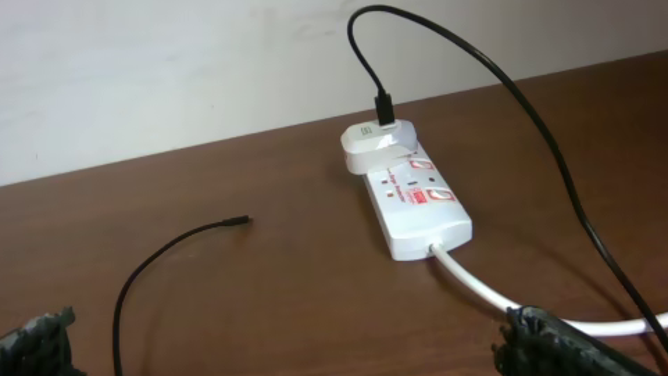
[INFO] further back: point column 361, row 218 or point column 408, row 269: Point column 361, row 218
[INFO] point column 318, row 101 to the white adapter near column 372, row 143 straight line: 21cm
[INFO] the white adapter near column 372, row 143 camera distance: 42cm
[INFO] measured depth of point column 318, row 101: 61cm
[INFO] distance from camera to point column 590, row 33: 61cm
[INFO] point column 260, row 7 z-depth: 53cm
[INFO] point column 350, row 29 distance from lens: 56cm
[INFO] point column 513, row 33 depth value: 59cm
